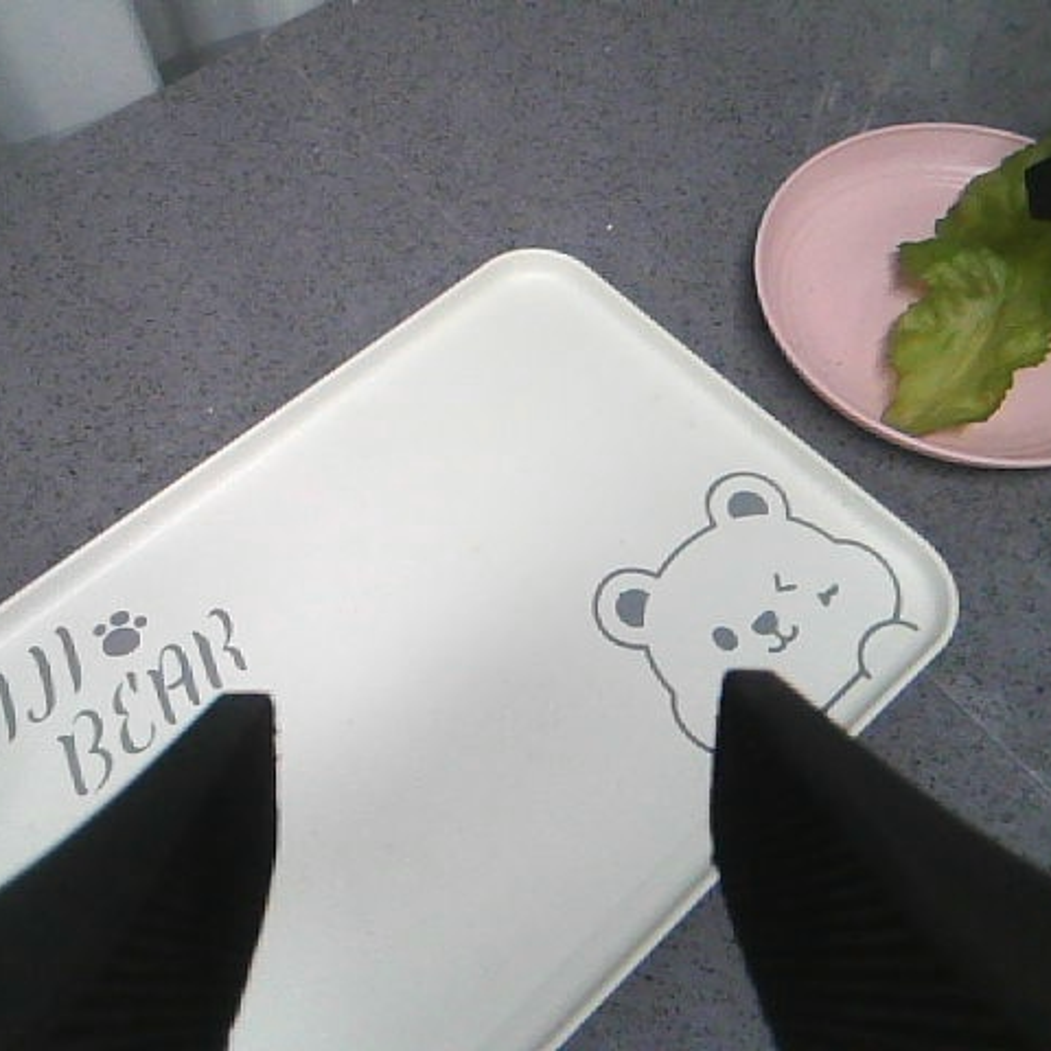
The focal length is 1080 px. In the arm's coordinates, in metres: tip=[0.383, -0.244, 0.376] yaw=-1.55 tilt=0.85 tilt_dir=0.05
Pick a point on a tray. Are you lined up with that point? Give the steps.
Tray: at (493, 559)
Where the gripper would land if lowered straight down: (489, 949)
Error right in the picture ≈ 0.002 m
Error up in the picture ≈ 0.147 m
Picture right, in the arm's axes = (cos(yaw), sin(yaw)) = (cos(-1.55), sin(-1.55)) = (0.021, -1.000)
Picture up, in the arm's axes = (-sin(yaw), cos(yaw)) = (1.000, 0.021)
Move = error right × picture right + error up × picture up = 0.002 × (0.021, -1.000) + 0.147 × (1.000, 0.021) = (0.147, 0.001) m
Target = tip + move = (0.383, -0.244) + (0.147, 0.001) = (0.530, -0.243) m
Length of the move = √(0.147² + 0.001²) = 0.147 m
Lined up (within 0.02 m)? 0.147 ≥ 0.02, so no
